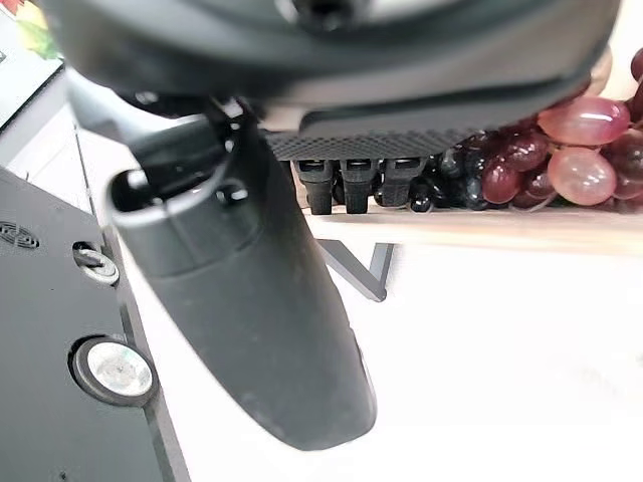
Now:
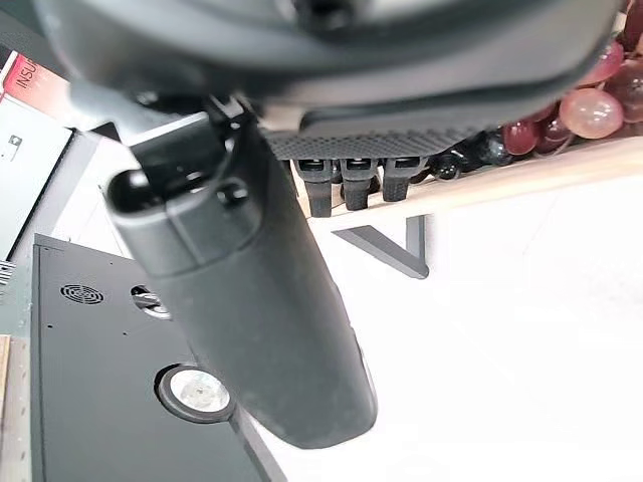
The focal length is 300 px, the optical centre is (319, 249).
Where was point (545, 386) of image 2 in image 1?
[470, 440]
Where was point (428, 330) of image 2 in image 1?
[372, 357]
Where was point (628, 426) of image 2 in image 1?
out of view
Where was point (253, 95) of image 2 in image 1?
on the gripper
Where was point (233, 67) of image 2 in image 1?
on the gripper
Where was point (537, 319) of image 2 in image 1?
[478, 371]
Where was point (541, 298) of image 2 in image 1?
[487, 351]
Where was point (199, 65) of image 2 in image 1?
on the gripper
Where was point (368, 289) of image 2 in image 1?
hidden
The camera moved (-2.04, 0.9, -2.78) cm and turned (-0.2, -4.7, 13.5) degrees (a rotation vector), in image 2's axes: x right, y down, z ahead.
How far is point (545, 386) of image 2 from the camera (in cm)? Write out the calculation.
Same point in image 1: (470, 440)
Lens distortion: small
Without the rotation = (470, 440) rotated by (0.2, 4.7, -13.5) degrees = (545, 403)
Shift in y = 403 − 386 = 17 px
Pixels from centre = 403 − 249 = 154 px
Depth = (focal length × move down − pixels from centre × move ahead) ÷ shift = (300 × 0.9 − 154 × (-2.78)) ÷ 17 = (270 − (-428.12)) ÷ 17 = 698.12 ÷ 17 = 41.1 cm
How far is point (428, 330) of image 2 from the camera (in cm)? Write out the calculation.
Same point in image 1: (372, 357)
Lens distortion: small
Without the rotation = (372, 357) rotated by (0.2, 4.7, -13.5) degrees = (422, 340)
Shift in y = 340 − 330 = 10 px
Pixels from centre = 340 − 249 = 91 px
Depth = (focal length × move down − pixels from centre × move ahead) ÷ shift = (300 × 0.9 − 91 × (-2.78)) ÷ 10 = (270 − (-252.98)) ÷ 10 = 522.98 ÷ 10 = 52.3 cm
